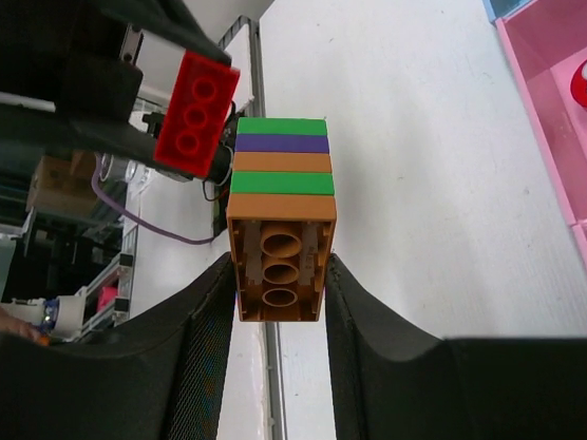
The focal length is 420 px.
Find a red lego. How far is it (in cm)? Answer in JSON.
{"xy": [206, 84], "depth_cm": 23.1}
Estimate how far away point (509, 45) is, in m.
0.259
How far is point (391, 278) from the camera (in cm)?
38.4
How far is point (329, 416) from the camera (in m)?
0.401
